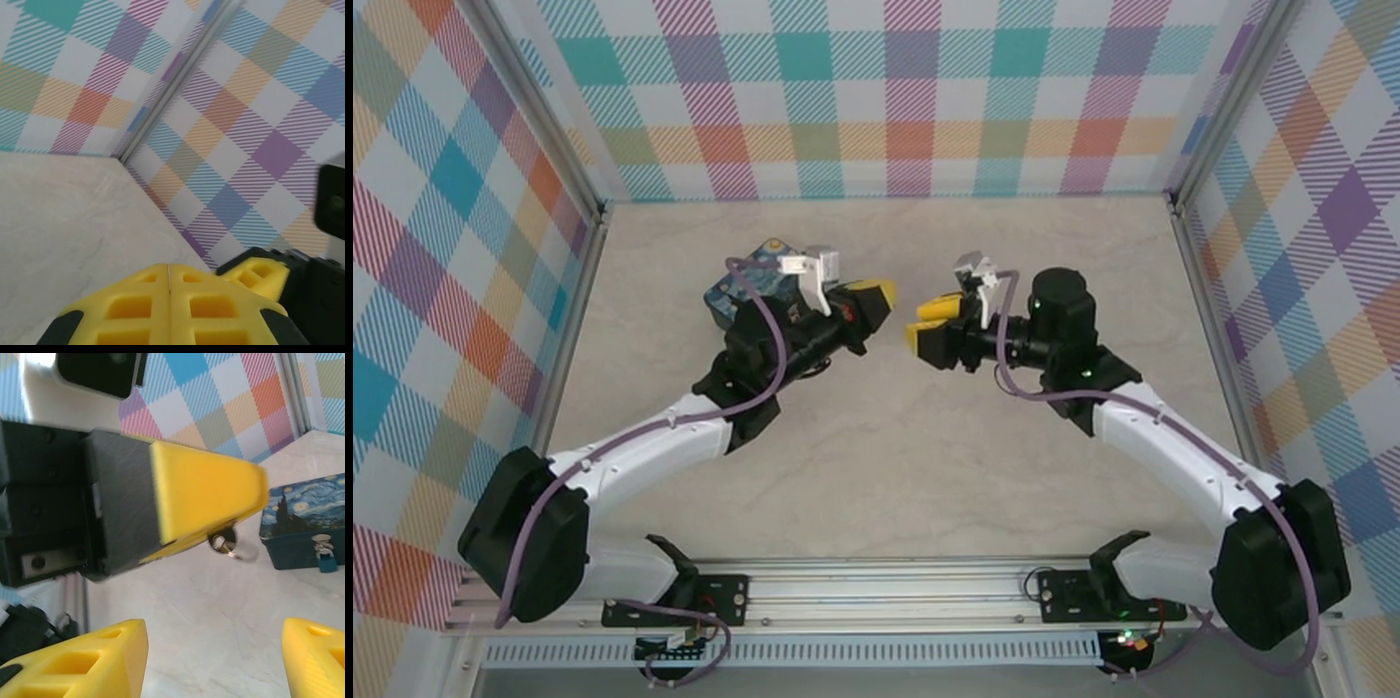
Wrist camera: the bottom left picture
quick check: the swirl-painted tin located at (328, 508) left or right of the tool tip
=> right
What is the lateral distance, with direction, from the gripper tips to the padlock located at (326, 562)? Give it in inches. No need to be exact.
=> right: 6 in
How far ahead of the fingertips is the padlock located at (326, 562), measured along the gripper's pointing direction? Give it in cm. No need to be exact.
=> 27 cm
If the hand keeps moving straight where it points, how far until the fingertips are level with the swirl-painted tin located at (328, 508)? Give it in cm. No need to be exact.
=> 31 cm
